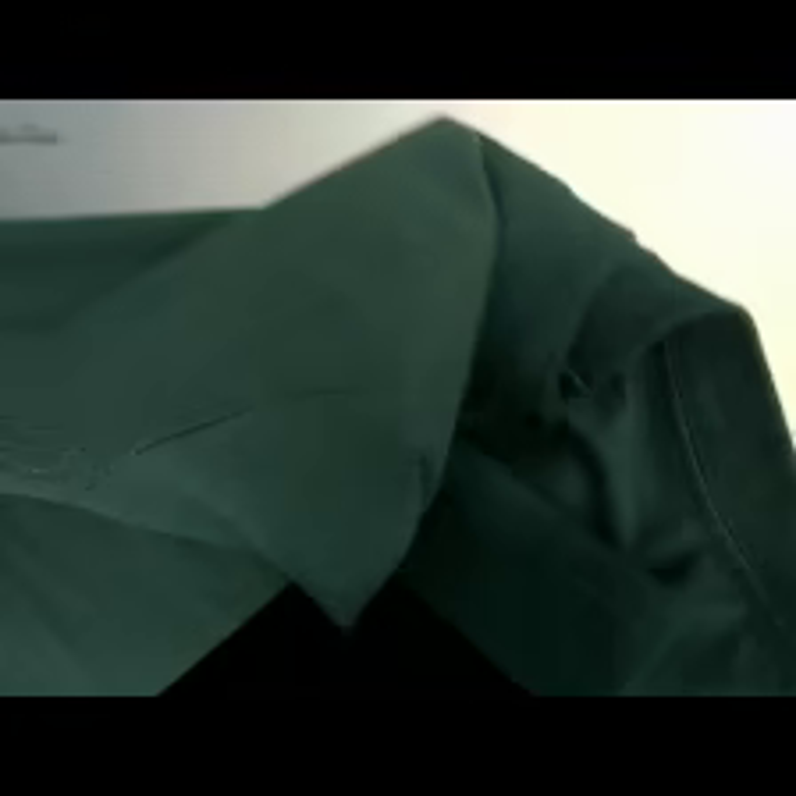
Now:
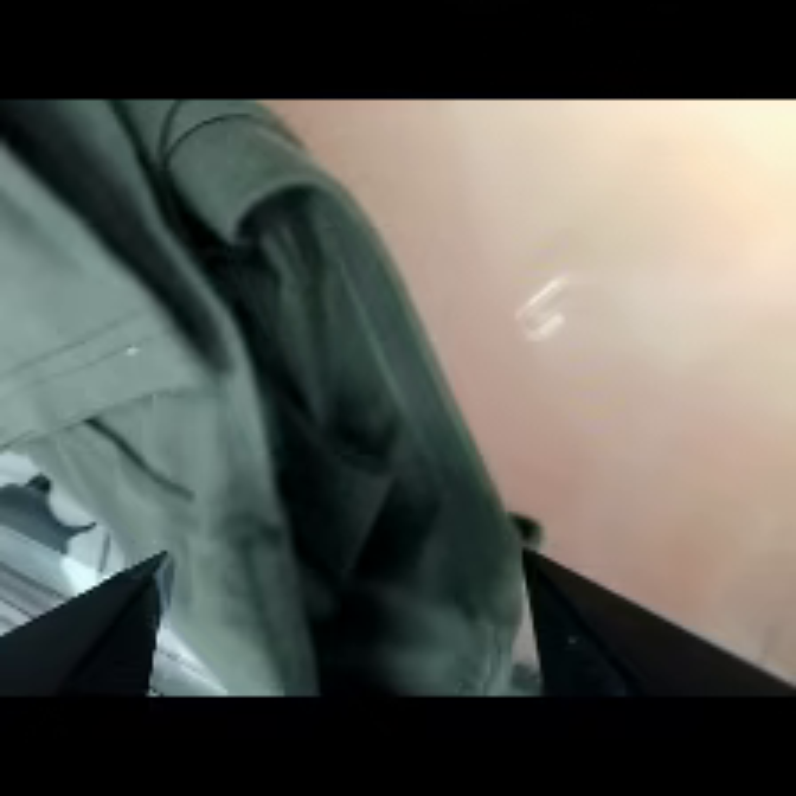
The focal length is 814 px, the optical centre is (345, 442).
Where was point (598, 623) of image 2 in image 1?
on the gripper
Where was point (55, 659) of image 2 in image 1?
on the gripper
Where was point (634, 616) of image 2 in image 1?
on the gripper
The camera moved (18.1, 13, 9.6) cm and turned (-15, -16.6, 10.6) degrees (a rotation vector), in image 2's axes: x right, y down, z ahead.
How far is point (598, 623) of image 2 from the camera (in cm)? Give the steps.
Match in image 1: it moves with the camera, so can't triangulate
Depth ≈ 15.2 cm
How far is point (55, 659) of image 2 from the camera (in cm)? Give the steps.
Match in image 1: it moves with the camera, so can't triangulate
Depth ≈ 13.9 cm
